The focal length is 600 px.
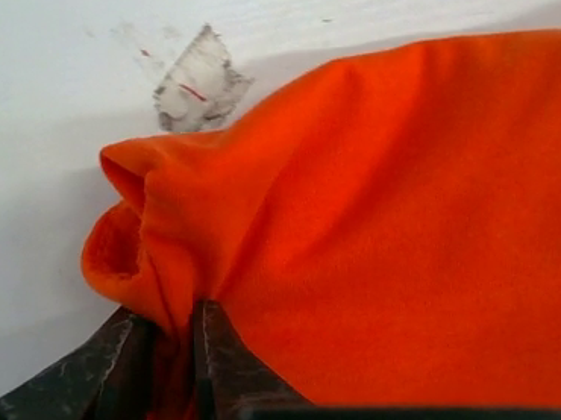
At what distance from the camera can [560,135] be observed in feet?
0.544

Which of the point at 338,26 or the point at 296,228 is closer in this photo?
the point at 296,228

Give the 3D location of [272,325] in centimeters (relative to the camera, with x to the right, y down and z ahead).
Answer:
(-0.2, 2.9, 14.8)

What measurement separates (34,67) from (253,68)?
6.1 cm

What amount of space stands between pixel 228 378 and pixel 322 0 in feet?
0.387

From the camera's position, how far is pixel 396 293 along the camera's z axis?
0.154 m

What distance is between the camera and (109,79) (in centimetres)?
16.2

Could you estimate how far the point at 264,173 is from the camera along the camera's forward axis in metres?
0.145

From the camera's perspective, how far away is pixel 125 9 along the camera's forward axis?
0.164 metres

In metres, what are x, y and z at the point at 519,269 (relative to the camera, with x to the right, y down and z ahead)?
(0.060, 0.015, 0.161)

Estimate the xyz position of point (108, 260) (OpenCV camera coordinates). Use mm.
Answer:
(-42, 12, 141)

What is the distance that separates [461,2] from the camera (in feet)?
0.580

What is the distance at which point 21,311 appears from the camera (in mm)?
152

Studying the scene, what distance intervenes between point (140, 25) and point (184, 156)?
0.050m

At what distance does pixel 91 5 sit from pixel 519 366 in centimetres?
14.9

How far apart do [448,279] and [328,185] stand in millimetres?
39

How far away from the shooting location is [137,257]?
143mm

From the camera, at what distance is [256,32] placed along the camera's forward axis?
0.168 m

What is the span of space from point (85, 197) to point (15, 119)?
0.097ft
